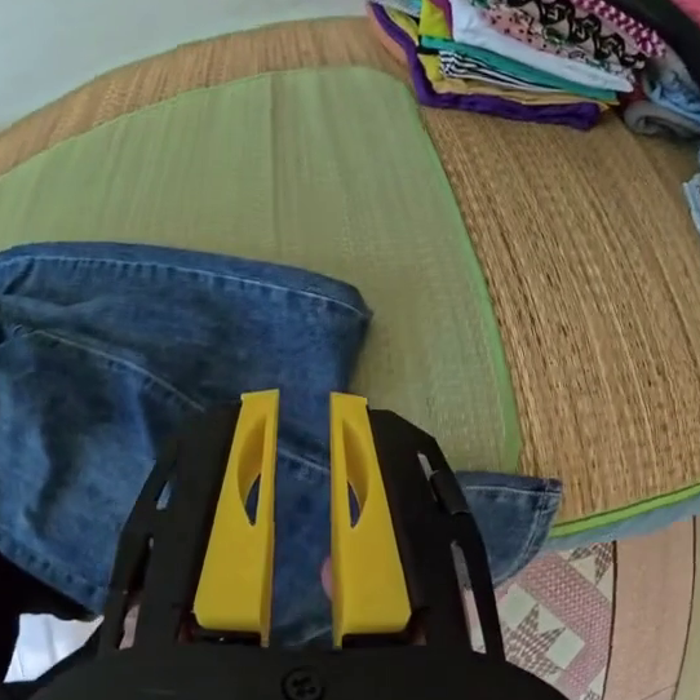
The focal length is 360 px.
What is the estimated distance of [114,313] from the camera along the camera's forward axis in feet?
1.32

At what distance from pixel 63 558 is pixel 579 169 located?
2.962 feet

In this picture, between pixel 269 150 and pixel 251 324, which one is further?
pixel 269 150

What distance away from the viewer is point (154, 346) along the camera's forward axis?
0.38 m

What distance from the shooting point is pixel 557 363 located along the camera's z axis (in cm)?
37.6

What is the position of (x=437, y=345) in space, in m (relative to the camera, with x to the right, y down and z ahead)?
(0.093, -0.006, 0.383)

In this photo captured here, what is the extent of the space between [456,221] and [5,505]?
69.8cm

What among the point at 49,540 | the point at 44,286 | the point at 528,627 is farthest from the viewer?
the point at 528,627

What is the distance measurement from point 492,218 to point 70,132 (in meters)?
0.90

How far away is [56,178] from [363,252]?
0.67m

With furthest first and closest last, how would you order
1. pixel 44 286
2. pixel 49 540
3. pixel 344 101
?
pixel 344 101, pixel 44 286, pixel 49 540

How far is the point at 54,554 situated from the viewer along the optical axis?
0.914 ft

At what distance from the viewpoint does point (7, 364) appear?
34.5 centimetres

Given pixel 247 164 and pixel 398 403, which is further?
pixel 247 164

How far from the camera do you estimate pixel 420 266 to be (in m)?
0.42

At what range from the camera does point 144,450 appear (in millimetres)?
329

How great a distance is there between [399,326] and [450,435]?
12.8 cm

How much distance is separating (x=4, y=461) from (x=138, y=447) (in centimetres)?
22.6

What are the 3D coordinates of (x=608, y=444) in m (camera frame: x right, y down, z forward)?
(0.292, 0.092, 0.338)

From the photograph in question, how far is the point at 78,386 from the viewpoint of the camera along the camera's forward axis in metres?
0.35

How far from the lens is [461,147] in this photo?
1.652 feet

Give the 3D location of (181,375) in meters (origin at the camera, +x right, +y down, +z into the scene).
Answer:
(-0.180, 0.023, 0.357)

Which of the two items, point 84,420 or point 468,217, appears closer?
point 84,420
